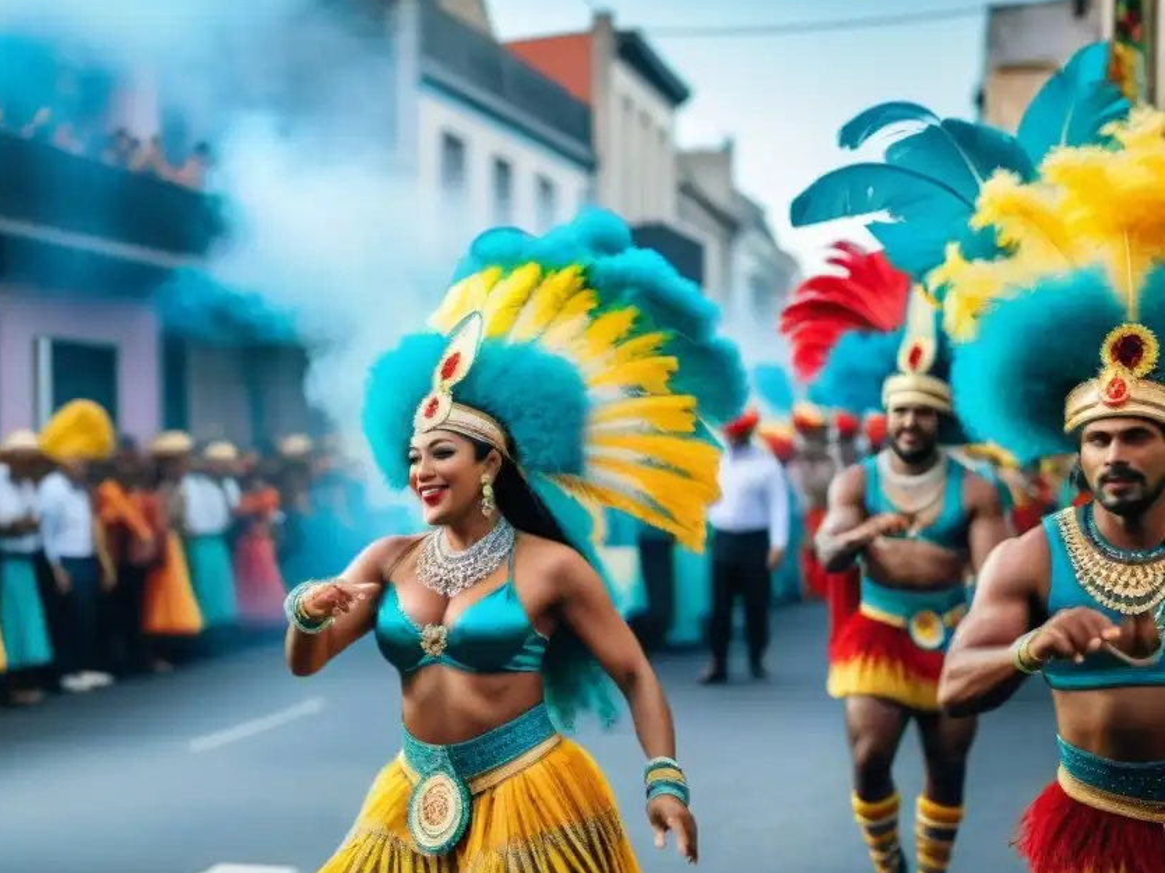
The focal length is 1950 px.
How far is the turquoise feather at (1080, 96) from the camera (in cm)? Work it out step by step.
Edge pixels: (1016, 139), (1109, 49)
True span ≈ 32.6 cm
Span in the image = √((1109 − 1016)² + (139 − 49)²) = 129 px
Distance from the camera = focal length × true span ÷ span in the image = 1950 × 32.6 ÷ 129 = 492.8 cm
